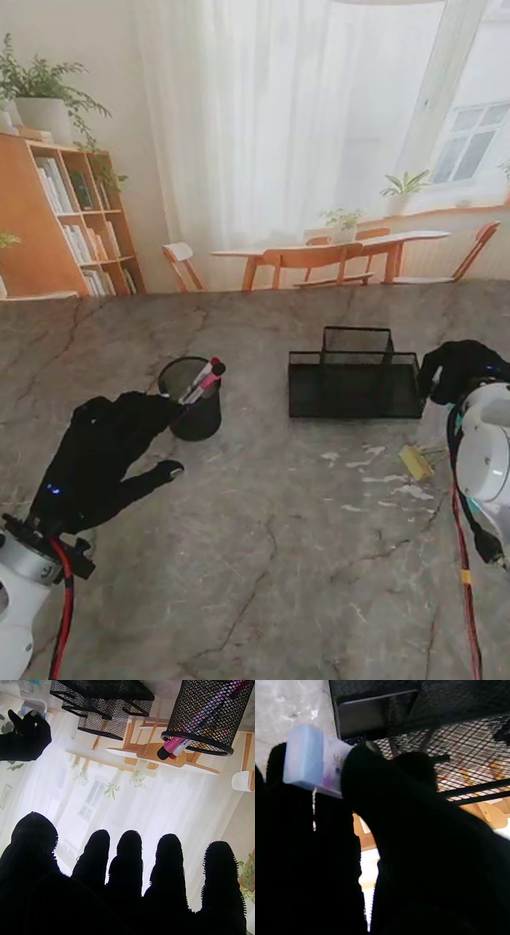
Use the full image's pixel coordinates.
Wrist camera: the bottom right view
In the comparison between the eraser seen at 313,759 and the surface at 304,699, the closer to the camera is the eraser seen at 313,759.
The distance from the camera to the surface at 358,828 exceeds that to the surface at 319,761 by 342 mm.
From the viewpoint of this photo, the surface at 490,835 is 67 mm away.
The surface at 479,788 is at a depth of 186 mm.
The surface at 473,832 sits 66 mm from the camera.
The surface at 291,705 appears at a camera distance of 173 mm.
distance from the surface at 358,828 to the eraser seen at 313,759 is roughly 349 mm
Between the surface at 479,788 and the surface at 473,832, the distance is 130 mm.
